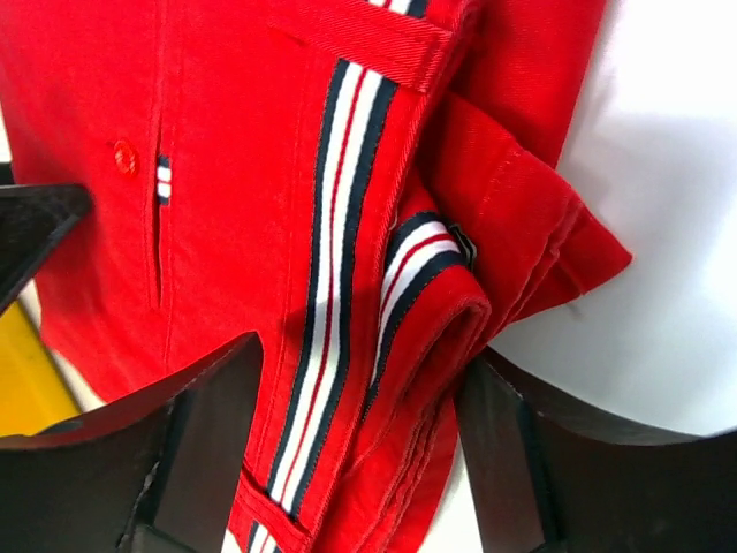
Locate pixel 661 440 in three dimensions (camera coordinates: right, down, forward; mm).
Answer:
(40, 22, 61)

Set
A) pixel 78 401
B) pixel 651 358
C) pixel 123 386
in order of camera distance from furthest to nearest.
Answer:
pixel 78 401, pixel 123 386, pixel 651 358

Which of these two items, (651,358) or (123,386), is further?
(123,386)

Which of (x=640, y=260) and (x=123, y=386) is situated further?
(x=123, y=386)

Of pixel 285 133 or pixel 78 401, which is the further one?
pixel 78 401

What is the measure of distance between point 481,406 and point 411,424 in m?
0.024

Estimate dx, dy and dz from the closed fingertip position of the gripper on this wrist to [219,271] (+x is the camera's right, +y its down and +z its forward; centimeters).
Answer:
(-5.0, -2.2, 1.6)

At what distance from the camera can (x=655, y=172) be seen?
4.22 inches

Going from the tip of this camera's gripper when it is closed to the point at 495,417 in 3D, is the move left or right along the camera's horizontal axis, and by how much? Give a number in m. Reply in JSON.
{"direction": "right", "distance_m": 0.032}

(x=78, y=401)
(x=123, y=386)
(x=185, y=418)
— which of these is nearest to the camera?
(x=185, y=418)

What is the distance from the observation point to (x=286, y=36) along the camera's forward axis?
118mm

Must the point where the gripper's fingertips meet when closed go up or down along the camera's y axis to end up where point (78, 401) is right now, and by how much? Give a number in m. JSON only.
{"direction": "down", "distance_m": 0.100}

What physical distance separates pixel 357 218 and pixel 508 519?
7.4 cm

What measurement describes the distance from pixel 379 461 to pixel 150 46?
15.8cm

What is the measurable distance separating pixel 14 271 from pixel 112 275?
4.1 centimetres

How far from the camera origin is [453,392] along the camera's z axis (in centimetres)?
12.7

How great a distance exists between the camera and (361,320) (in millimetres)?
126

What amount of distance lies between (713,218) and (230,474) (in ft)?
0.433

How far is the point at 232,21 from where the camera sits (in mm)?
131

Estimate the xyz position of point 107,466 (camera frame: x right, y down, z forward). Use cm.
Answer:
(-3.7, 2.6, 6.3)

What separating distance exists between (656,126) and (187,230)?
15.1cm

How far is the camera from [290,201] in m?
0.132

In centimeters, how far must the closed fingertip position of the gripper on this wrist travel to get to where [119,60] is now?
13.7

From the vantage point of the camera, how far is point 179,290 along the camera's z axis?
0.612ft

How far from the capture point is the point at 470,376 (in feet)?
0.389

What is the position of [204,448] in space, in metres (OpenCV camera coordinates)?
(-0.036, 0.037, 0.098)

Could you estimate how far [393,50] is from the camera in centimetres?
9.9
